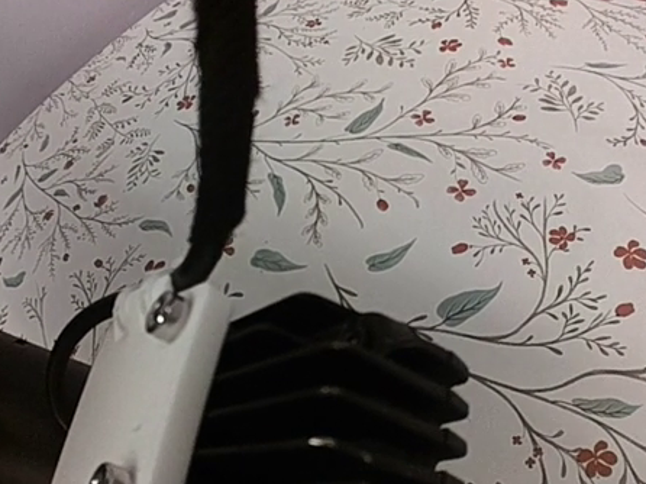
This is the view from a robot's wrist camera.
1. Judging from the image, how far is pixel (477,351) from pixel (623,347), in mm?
The distance is about 65 mm.
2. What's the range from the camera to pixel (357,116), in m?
Around 0.305 m.
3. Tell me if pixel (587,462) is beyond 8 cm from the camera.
Yes.
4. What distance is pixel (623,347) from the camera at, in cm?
It's about 17.8 cm away.
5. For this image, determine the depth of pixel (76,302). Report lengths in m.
It's roughly 0.285 m from the lens.
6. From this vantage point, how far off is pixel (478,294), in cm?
Pixel (478,294) sits about 21.3 cm away.
